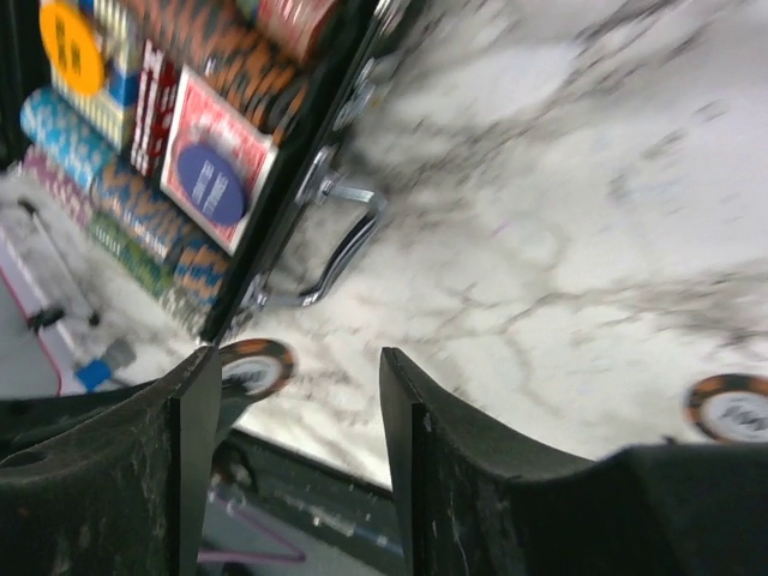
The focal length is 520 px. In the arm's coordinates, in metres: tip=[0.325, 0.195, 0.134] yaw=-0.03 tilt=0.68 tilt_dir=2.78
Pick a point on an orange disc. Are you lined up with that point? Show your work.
Orange disc: pixel (71, 46)
Where the gripper would land if lowered straight down: (477, 196)
Gap right in the image ≈ -0.214 m
Gap up in the image ≈ 0.042 m
Image right, in the arm's axes = (cos(yaw), sin(yaw)) = (cos(-0.03), sin(-0.03)) = (1.000, -0.030)
Image up, in the arm's axes = (-sin(yaw), cos(yaw)) = (0.030, 1.000)
Move = gap right · image right + gap up · image up = -0.214 · (1.000, -0.030) + 0.042 · (0.030, 1.000) = (-0.213, 0.048) m
Target = tip + move = (0.325, 0.195) + (-0.213, 0.048) = (0.112, 0.243) m
Distance to move = √((-0.213)² + 0.048²) = 0.218 m
Lined up (within 0.02 m)? 0.218 ≥ 0.02, so no
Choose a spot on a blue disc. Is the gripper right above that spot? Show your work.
Blue disc: pixel (209, 184)
Where the gripper would land if lowered straight down: (477, 196)
Gap right in the image ≈ -0.131 m
Gap up in the image ≈ -0.018 m, ignoring height (the point only appears above the landing spot because of the viewpoint)
Image right, in the arm's axes = (cos(yaw), sin(yaw)) = (cos(-0.03), sin(-0.03)) = (1.000, -0.030)
Image up, in the arm's axes = (-sin(yaw), cos(yaw)) = (0.030, 1.000)
Move = gap right · image right + gap up · image up = -0.131 · (1.000, -0.030) + (-0.018) · (0.030, 1.000) = (-0.132, -0.014) m
Target = tip + move = (0.325, 0.195) + (-0.132, -0.014) = (0.193, 0.181) m
Distance to move = √((-0.132)² + (-0.014)²) = 0.133 m
Lined up (within 0.02 m)? 0.133 ≥ 0.02, so no
